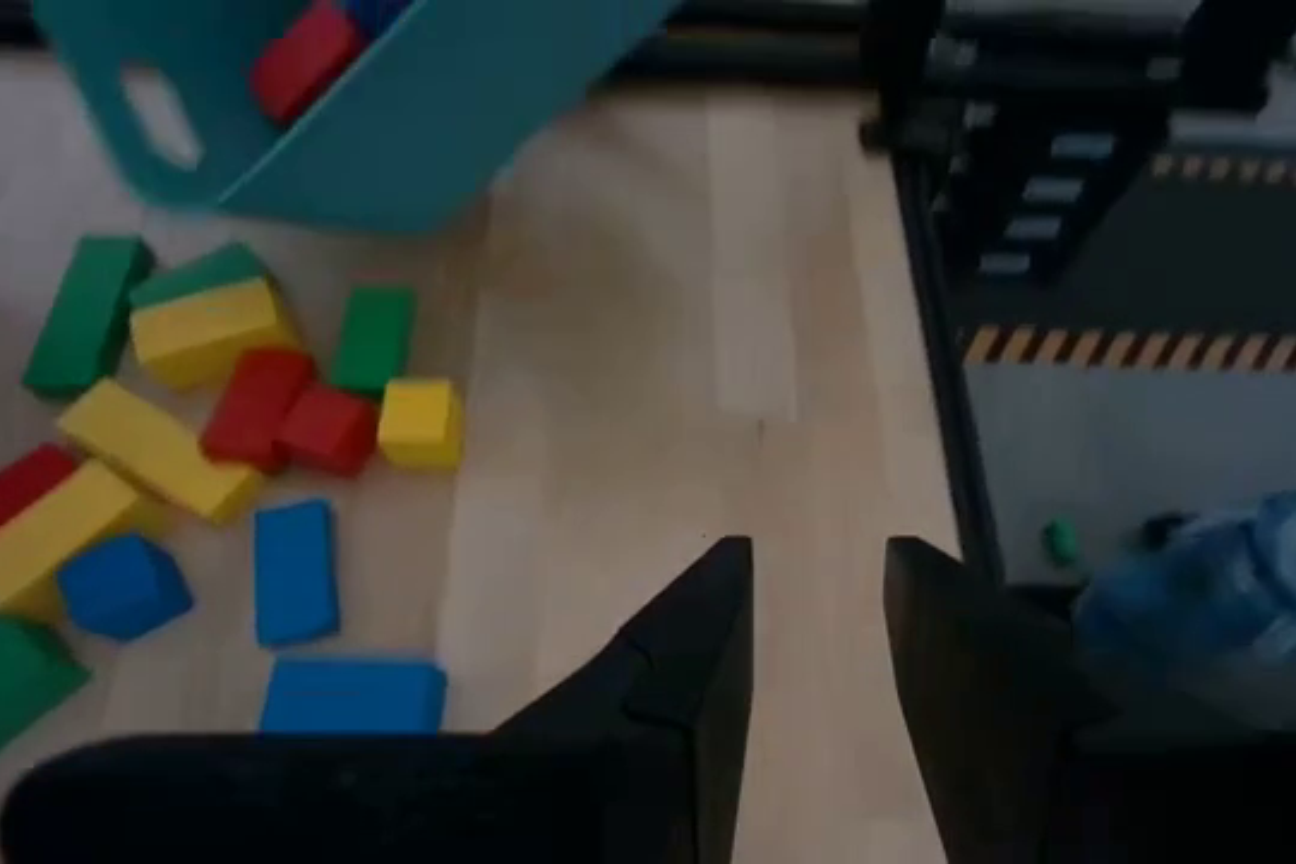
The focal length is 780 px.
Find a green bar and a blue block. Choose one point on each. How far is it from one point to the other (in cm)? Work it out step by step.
Green bar: pixel (80, 344), depth ~ 37.4 cm
Blue block: pixel (337, 697), depth ~ 30.1 cm
Difference in the image plane ~ 22.1 cm
Depth difference = 37.4 - 30.1 = 7.3 cm
Distance = sqrt(difference in the image plane**2 + depth difference**2) = sqrt(22.1**2 + 7.3**2) = 23.3 cm
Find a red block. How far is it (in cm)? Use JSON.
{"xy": [277, 370], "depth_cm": 36.7}
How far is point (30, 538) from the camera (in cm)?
31.6
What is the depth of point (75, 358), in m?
0.371
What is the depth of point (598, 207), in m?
0.464
